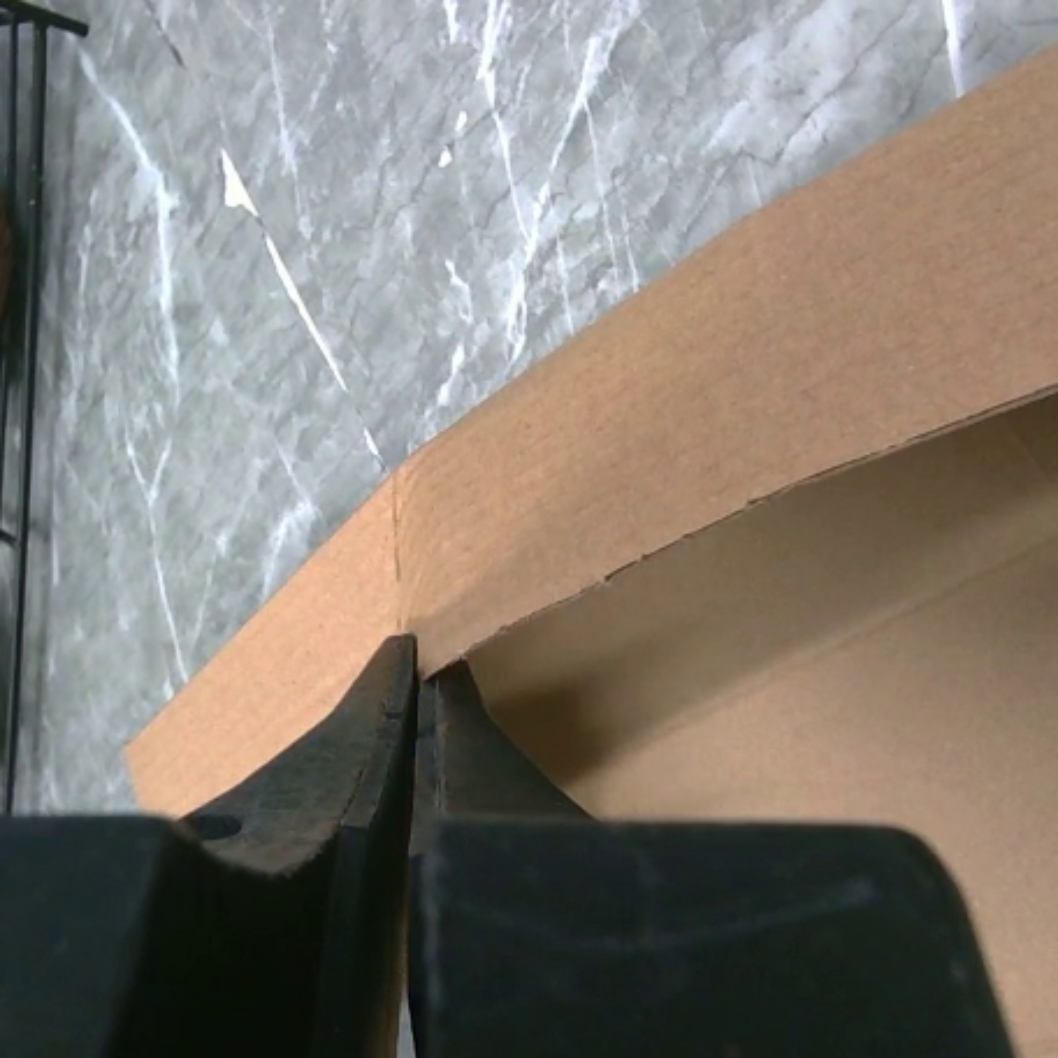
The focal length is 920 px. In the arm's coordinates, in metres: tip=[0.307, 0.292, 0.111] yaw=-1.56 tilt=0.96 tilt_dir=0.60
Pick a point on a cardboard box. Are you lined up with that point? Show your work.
Cardboard box: pixel (743, 558)
Where the gripper would land, going straight down: (655, 594)
Offset right in the image ≈ 0.019 m
Offset up in the image ≈ 0.010 m
Image right, in the arm's axes = (cos(yaw), sin(yaw)) = (cos(-1.56), sin(-1.56)) = (0.011, -1.000)
Image up, in the arm's axes = (-sin(yaw), cos(yaw)) = (1.000, 0.011)
Move = offset right * image right + offset up * image up = 0.019 * (0.011, -1.000) + 0.010 * (1.000, 0.011) = (0.010, -0.019) m
Target = tip + move = (0.307, 0.292) + (0.010, -0.019) = (0.317, 0.273) m
Distance to move = sqrt(0.010^2 + (-0.019)^2) = 0.021 m
Lined up (within 0.02 m)? 0.021 >= 0.02, so no
